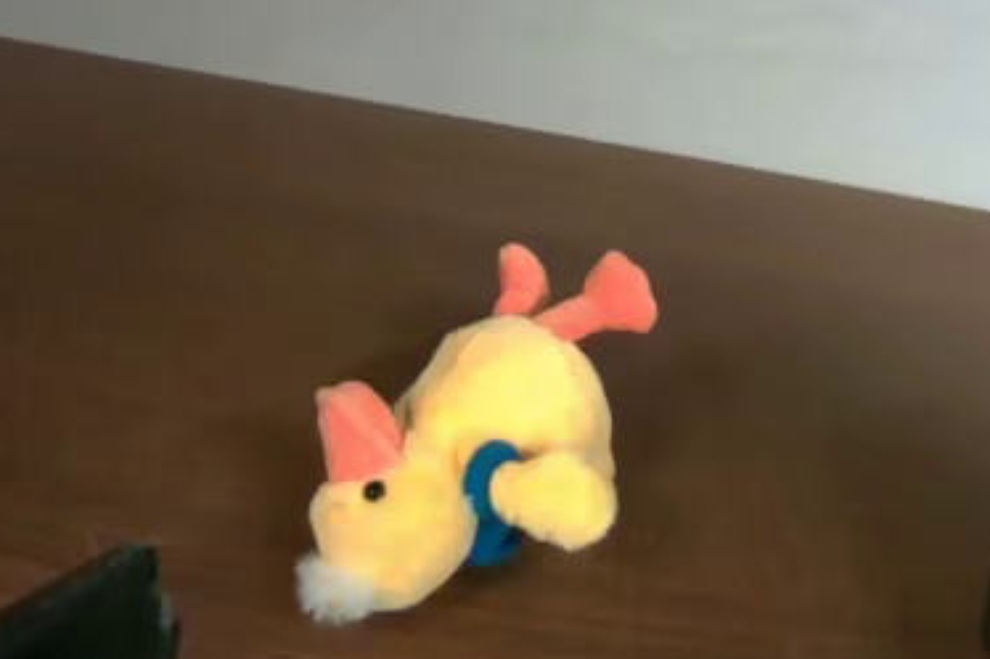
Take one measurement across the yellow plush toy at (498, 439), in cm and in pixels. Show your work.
Real span ≈ 9.5 cm
Endpoints: (321, 418), (610, 453)
Span in the image = √((610 - 321)² + (453 - 418)²) = 291 px
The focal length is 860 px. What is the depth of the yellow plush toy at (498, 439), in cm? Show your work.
Distance = focal length · real span / span in the image = 860 · 9.5 / 291 = 28.1 cm
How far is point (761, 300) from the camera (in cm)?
46.5
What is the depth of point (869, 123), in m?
0.592
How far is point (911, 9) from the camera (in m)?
0.552
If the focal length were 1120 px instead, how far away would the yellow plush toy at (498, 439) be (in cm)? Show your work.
Distance = focal length · real span / span in the image = 1120 · 9.5 / 291 = 36.6 cm
